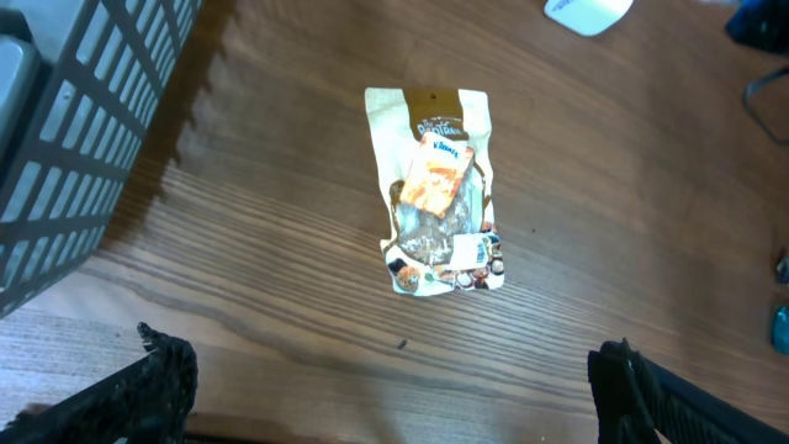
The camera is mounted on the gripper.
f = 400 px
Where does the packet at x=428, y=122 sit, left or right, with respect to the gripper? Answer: right
